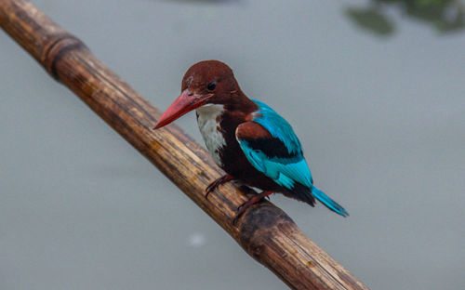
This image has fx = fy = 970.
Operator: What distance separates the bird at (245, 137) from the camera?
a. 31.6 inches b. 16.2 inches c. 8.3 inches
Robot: a
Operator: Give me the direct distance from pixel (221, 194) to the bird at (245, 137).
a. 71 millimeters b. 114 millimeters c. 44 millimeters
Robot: a
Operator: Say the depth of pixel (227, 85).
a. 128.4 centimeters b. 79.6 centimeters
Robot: b
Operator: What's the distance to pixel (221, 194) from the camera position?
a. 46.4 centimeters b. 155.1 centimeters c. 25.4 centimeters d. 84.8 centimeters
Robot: d
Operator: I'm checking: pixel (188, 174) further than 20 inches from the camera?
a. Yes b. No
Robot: a
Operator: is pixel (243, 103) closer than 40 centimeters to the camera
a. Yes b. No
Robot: b
